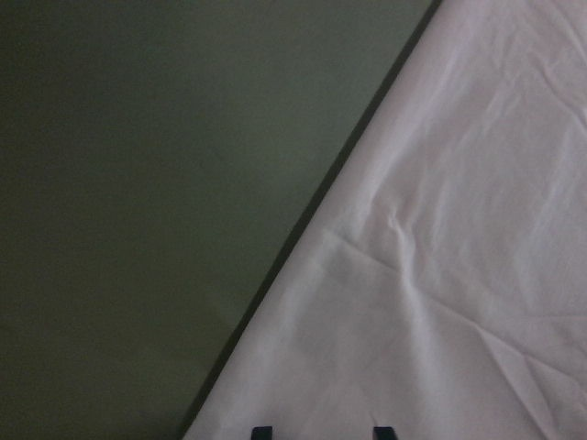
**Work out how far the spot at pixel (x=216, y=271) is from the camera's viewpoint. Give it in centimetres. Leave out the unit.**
17.9

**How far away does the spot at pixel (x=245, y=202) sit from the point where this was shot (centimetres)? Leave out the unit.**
18.1

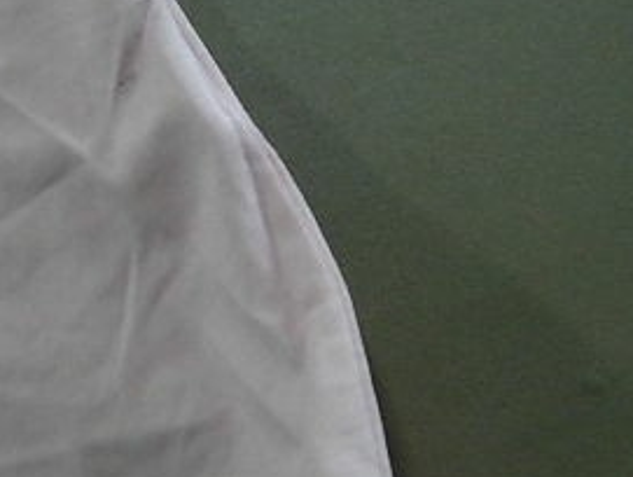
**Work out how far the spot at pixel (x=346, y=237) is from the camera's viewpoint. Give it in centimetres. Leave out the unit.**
19.7

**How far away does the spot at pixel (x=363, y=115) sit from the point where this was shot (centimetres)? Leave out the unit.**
19.7

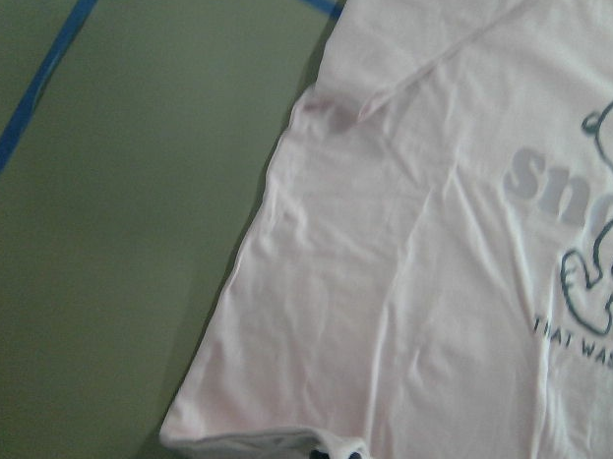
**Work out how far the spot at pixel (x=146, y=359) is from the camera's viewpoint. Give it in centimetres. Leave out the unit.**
26.4

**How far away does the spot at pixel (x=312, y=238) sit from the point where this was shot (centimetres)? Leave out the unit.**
28.8

